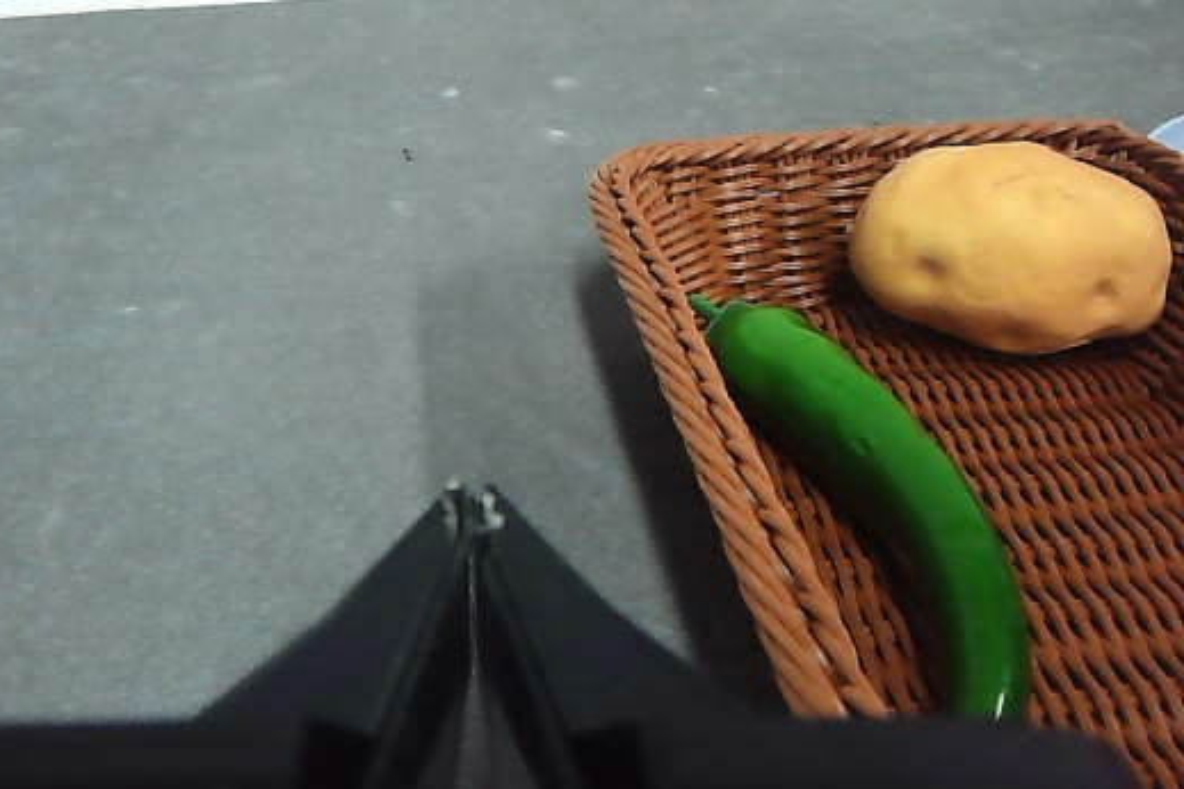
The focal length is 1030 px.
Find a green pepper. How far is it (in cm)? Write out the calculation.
Location: (801, 388)
Edges: (758, 306), (1027, 694)
Size in pixels = √((1027 − 758)² + (694 − 306)²) = 472 px
Actual size ≈ 12.4 cm
Distance = focal length × actual size / size in pixels = 1030 × 12.4 / 472 = 27.1 cm
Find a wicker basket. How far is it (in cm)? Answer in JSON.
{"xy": [1071, 441], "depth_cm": 29.4}
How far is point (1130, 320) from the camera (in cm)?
30.8
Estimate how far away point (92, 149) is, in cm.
51.6
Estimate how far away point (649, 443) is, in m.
0.32
